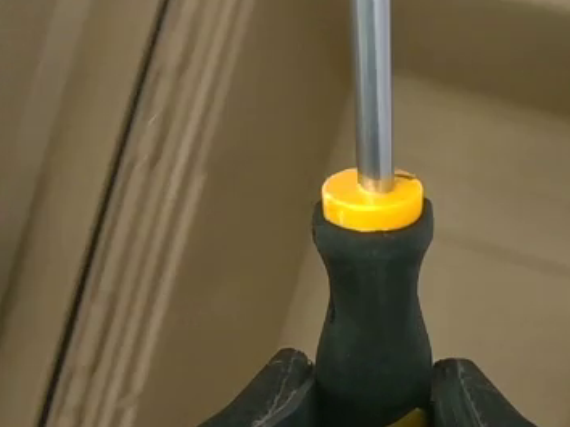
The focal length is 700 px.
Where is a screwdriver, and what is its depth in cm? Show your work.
Location: (372, 211)
Edge pixels: (318, 249), (425, 248)
Apparent span = sqrt((425 - 318)^2 + (249 - 248)^2) = 107 px
Real span: about 1.7 cm
Depth = focal length * real span / apparent span = 700 * 1.7 / 107 = 11.1 cm
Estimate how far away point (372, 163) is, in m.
0.110
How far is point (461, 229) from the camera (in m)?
0.424
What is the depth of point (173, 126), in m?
0.285
